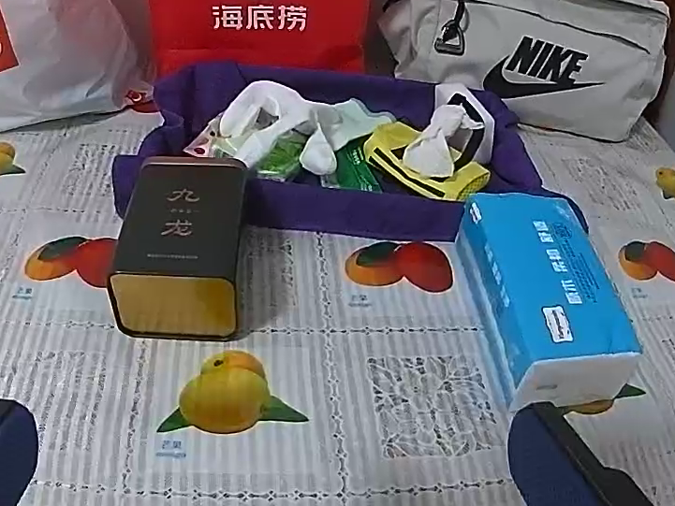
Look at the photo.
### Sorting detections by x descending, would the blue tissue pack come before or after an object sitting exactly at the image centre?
before

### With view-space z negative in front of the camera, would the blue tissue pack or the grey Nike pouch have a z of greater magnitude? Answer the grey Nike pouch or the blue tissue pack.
the grey Nike pouch

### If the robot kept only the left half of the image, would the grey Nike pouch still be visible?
no

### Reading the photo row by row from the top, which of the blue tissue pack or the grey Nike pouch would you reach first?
the grey Nike pouch

